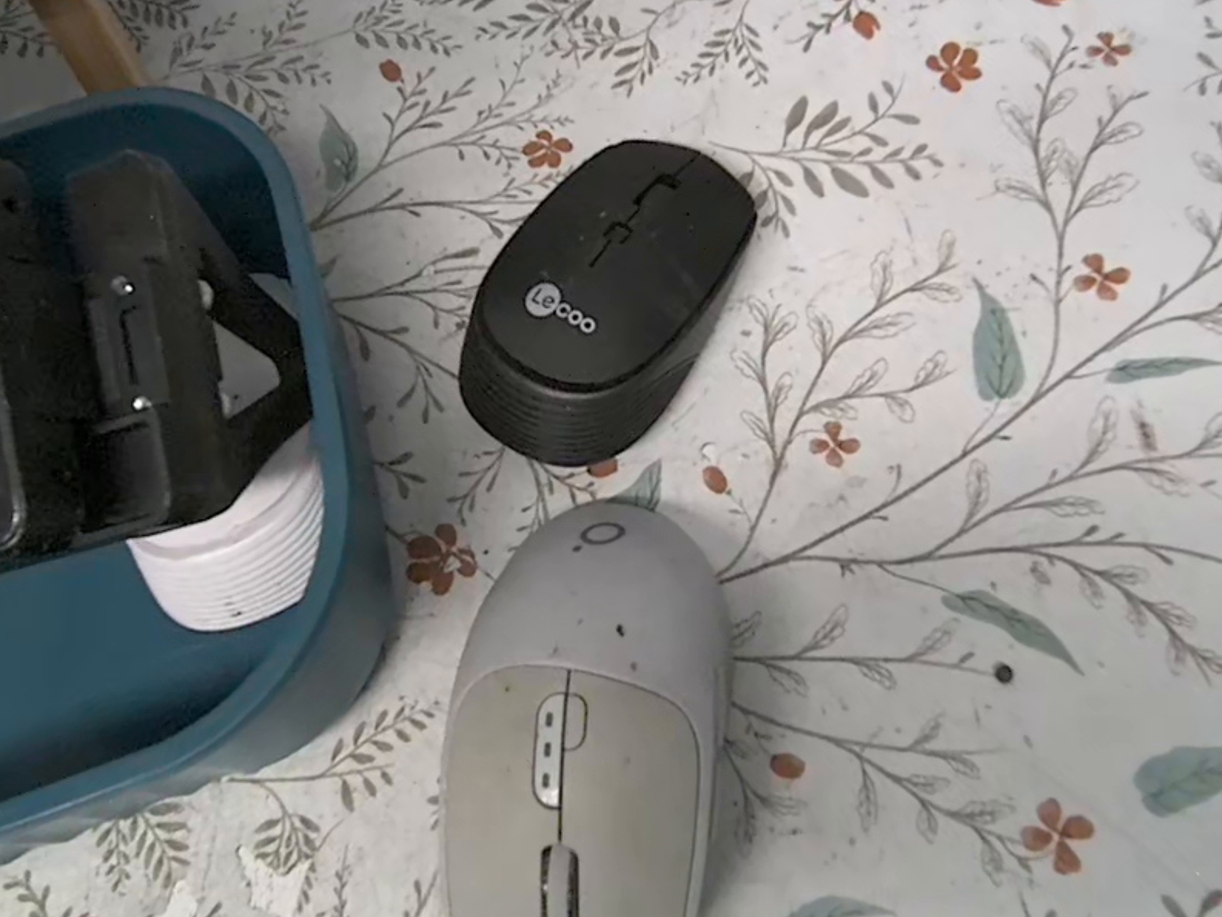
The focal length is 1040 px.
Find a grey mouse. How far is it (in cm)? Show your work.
Pixel: (590, 691)
Endpoints: (444, 742), (714, 769)
Span in the image = √((714 - 444)² + (769 - 742)²) = 271 px
Physical span ≈ 6.0 cm
Depth = focal length × physical span / span in the image = 1040 × 6.0 / 271 = 23.0 cm
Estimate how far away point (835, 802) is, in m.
0.246
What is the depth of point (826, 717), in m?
0.254
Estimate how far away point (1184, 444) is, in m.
0.269
